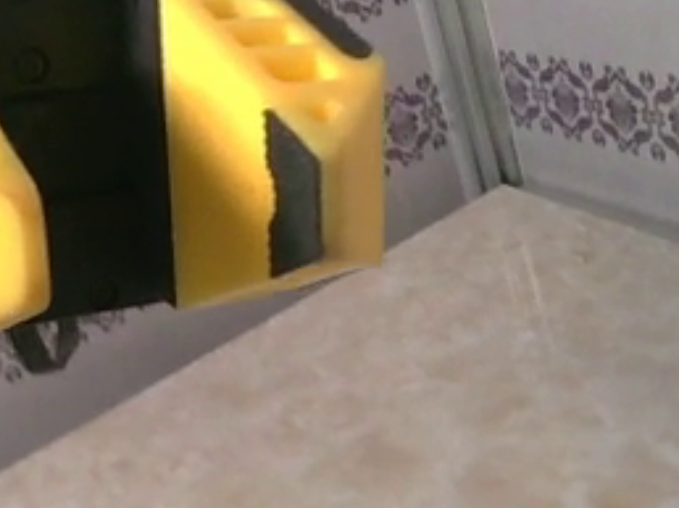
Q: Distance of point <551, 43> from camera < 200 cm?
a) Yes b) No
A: a
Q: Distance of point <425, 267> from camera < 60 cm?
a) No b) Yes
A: a
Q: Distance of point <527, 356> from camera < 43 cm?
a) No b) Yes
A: a
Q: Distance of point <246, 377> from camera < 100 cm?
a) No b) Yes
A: b
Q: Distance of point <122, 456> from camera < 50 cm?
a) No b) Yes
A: a
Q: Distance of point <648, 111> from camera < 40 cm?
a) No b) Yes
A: a
